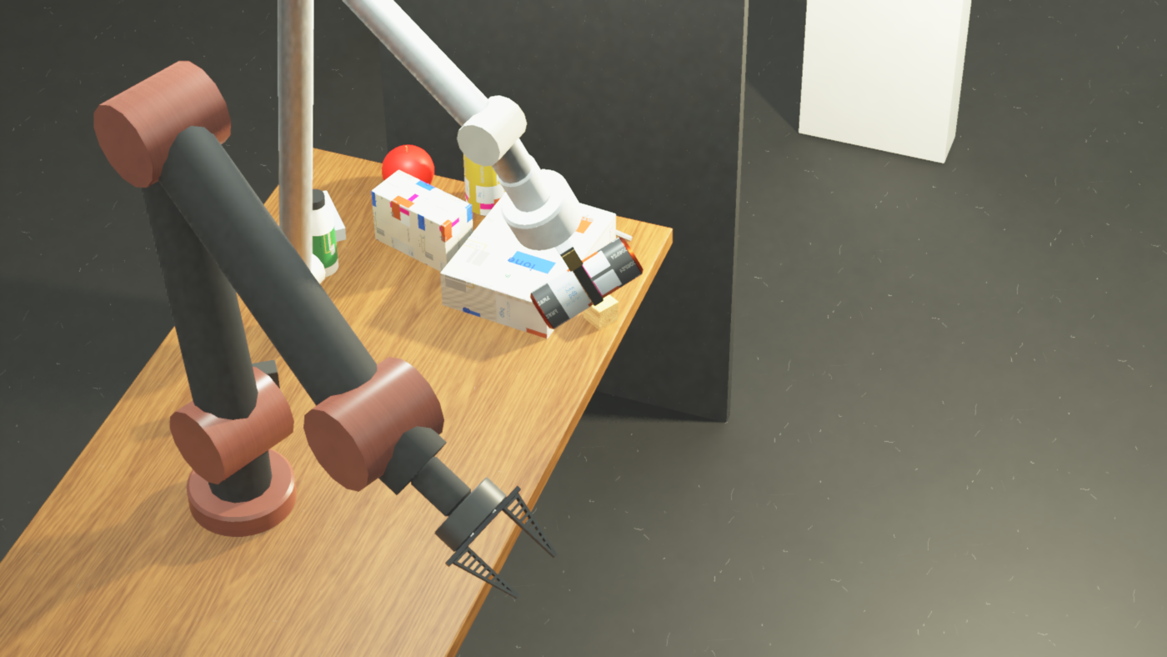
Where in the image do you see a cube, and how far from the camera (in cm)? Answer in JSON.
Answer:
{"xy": [603, 313], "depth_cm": 318.6}

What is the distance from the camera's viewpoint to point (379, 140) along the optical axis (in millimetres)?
4573

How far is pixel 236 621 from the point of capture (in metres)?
2.83

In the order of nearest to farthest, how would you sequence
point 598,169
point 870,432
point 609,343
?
point 609,343 < point 598,169 < point 870,432

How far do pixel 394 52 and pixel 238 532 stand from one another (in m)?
0.64

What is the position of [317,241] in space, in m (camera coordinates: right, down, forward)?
(-0.362, -0.119, 3.244)

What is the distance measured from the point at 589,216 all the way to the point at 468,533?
0.88 meters

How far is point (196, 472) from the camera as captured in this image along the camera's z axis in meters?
2.89

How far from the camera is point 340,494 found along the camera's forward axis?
2978 millimetres

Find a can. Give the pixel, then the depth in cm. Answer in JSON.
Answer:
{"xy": [570, 293], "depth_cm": 284.7}

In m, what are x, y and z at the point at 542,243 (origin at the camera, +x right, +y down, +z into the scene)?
(-0.047, -0.098, 2.740)

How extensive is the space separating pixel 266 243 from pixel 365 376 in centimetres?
18.2

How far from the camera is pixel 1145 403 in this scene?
13.173 ft

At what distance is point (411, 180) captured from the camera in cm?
330.5

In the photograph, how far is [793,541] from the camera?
12.425 feet

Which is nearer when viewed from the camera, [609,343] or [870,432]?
[609,343]

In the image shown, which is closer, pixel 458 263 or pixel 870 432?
pixel 458 263

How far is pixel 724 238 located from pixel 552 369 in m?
0.67

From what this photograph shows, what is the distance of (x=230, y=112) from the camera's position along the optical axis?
4.64 metres
